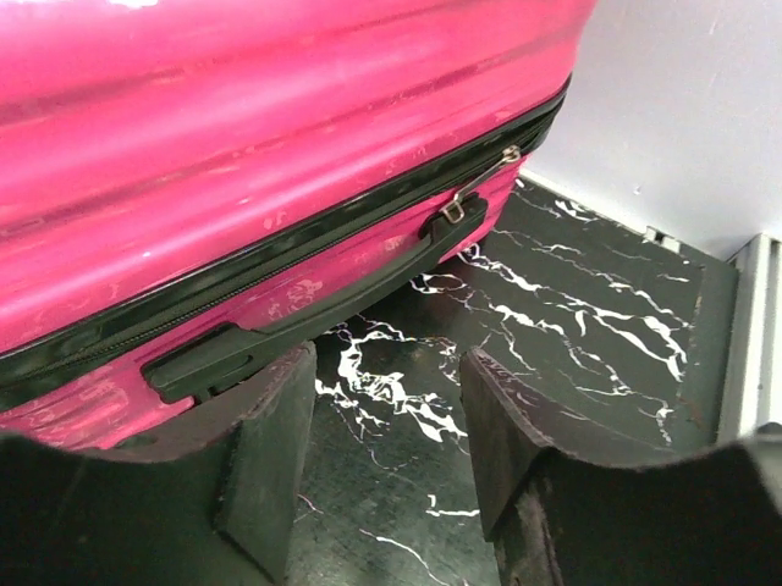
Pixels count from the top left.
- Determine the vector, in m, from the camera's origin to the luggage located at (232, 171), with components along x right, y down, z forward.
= (-0.053, -0.042, 0.158)
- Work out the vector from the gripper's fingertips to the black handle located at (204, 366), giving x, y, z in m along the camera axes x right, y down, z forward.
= (-0.084, 0.012, 0.067)
